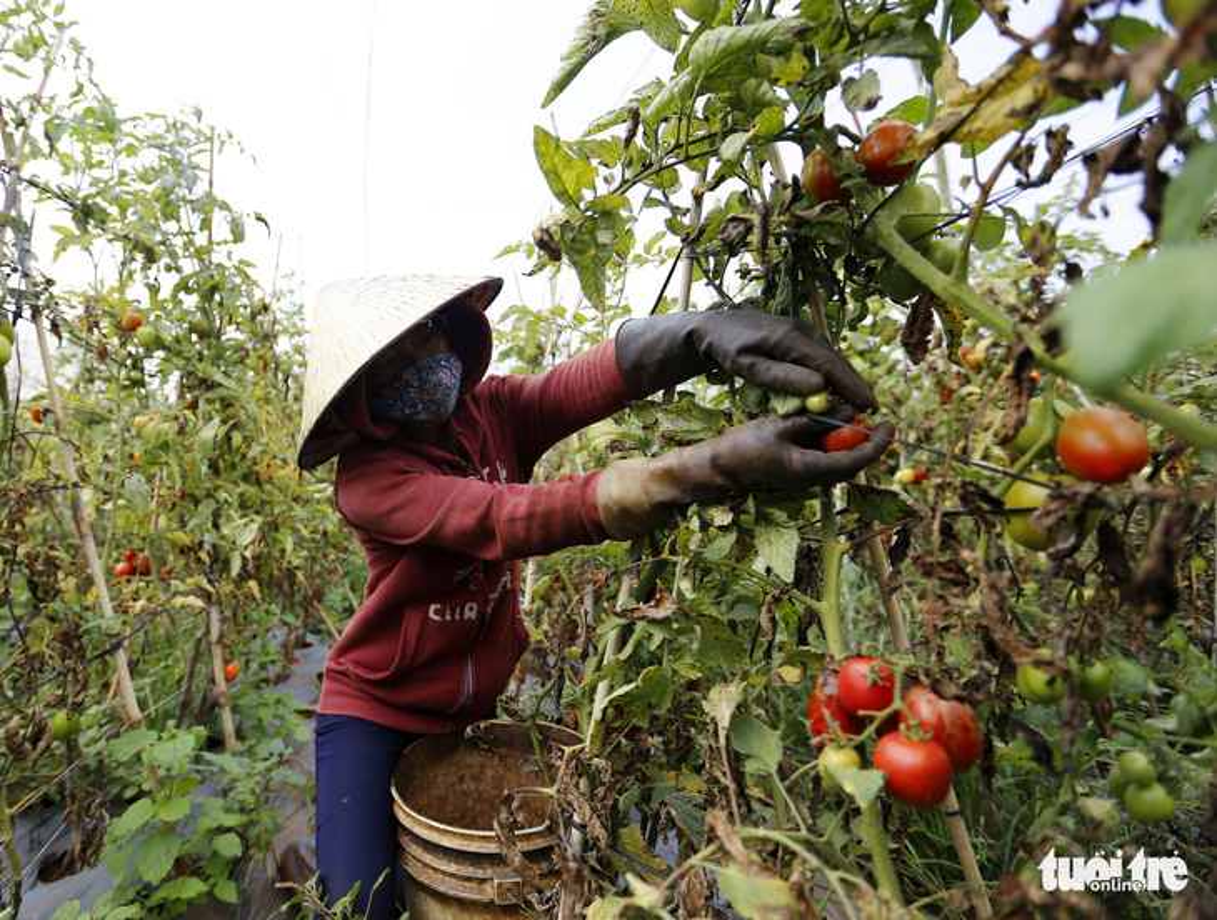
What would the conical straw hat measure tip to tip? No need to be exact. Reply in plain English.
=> The estimated length of the conical straw hat is 15 in.
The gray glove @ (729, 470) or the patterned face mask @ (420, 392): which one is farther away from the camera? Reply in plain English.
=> Of the gray glove @ (729, 470) and the patterned face mask @ (420, 392), the one with the larger depth is the patterned face mask.
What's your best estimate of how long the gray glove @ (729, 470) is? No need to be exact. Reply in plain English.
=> The physical length of the gray glove @ (729, 470) comes to roughly 13 in.
